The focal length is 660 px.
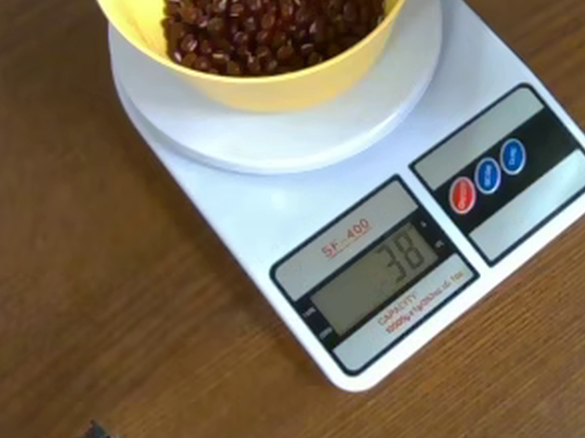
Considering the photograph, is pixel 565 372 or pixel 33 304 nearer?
pixel 565 372

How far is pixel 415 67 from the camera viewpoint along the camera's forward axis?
0.28 metres

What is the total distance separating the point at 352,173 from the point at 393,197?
20 mm

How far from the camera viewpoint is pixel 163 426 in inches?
10.99

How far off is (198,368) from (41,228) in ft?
0.32

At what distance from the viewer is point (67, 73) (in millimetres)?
344

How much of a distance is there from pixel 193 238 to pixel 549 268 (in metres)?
0.16

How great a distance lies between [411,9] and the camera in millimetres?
283

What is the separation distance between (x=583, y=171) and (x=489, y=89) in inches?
2.19

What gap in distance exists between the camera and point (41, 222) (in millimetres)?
319

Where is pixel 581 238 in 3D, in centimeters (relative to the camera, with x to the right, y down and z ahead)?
(13.0, 0.8, 27.6)

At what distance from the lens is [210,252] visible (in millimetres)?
301

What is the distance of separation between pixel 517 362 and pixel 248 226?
4.99 inches

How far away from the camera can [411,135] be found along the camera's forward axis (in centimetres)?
28.0

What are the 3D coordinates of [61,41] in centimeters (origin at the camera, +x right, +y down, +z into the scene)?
(-10.8, -8.6, 35.1)

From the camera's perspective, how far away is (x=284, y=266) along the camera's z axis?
271 mm

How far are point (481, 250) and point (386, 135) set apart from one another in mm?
64

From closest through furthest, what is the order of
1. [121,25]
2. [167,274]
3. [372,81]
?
1. [121,25]
2. [372,81]
3. [167,274]

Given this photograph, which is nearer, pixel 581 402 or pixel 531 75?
pixel 581 402

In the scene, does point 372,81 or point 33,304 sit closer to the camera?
point 372,81

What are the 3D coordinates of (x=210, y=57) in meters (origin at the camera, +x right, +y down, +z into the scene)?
(-0.031, -0.064, 0.276)

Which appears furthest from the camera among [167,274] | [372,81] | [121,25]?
[167,274]

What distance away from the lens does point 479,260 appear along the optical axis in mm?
264
